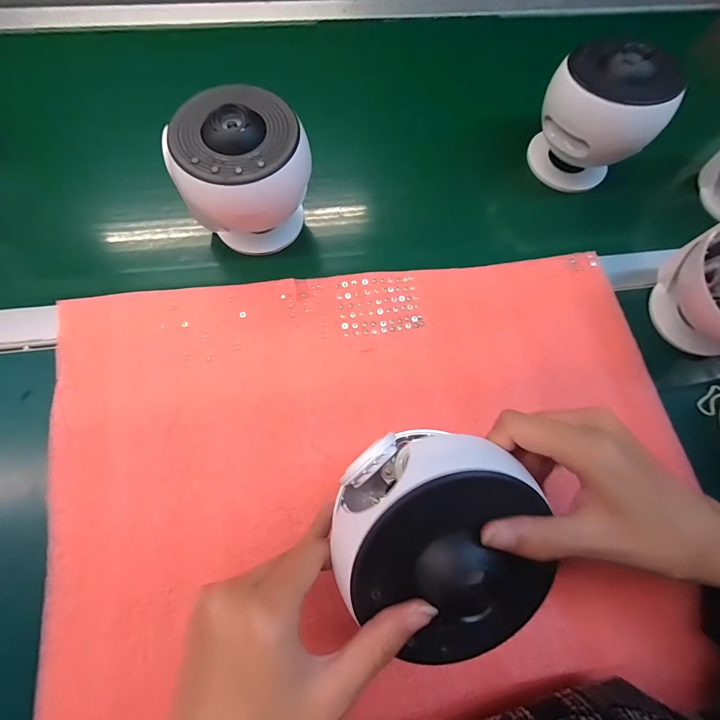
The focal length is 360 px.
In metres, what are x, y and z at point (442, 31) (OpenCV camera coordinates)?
(0.113, -0.451, 0.494)

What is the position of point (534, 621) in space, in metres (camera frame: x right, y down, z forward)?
(0.133, 0.198, 0.273)

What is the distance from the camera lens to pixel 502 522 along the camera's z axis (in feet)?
0.529

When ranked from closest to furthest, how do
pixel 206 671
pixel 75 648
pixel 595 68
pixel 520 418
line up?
pixel 206 671 → pixel 520 418 → pixel 75 648 → pixel 595 68

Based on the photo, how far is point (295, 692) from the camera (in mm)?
144

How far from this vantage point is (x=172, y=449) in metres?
0.298

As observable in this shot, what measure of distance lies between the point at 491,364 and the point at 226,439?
245 millimetres

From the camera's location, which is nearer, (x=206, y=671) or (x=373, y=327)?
(x=206, y=671)

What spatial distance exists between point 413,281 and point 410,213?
340mm

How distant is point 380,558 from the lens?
0.534 ft

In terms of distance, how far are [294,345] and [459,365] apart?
15.3cm

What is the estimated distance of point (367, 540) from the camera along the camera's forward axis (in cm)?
16.0

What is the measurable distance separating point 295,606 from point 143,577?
185 millimetres

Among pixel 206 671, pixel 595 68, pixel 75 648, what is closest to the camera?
pixel 206 671

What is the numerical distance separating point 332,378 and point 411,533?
0.579 feet

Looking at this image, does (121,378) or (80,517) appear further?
(121,378)

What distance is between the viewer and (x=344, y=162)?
76.2 centimetres

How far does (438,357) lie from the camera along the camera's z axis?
1.100 feet

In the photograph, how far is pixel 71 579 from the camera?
0.871 feet

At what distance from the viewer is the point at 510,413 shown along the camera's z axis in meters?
0.191

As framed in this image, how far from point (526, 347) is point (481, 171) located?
1.060 feet

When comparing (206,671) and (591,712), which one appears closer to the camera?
(206,671)

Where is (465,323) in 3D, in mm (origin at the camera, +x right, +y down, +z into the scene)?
(101, -35, 345)
